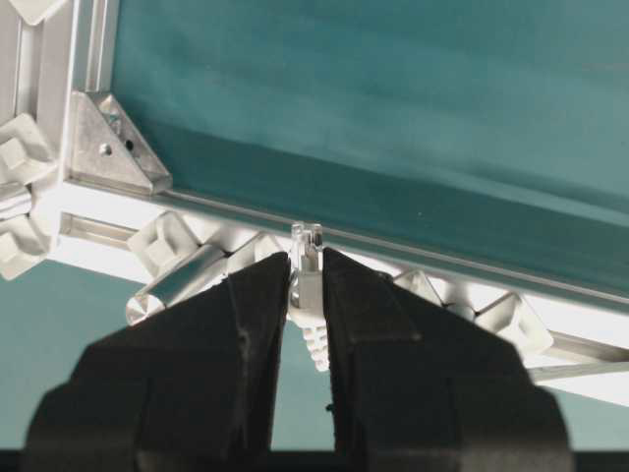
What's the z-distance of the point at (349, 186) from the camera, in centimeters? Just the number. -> 22.9
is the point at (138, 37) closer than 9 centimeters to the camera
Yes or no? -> No.
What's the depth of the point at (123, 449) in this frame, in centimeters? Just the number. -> 6.8
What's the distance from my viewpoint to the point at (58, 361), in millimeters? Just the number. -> 270
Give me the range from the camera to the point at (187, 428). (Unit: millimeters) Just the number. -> 71
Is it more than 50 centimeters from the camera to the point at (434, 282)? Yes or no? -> No.
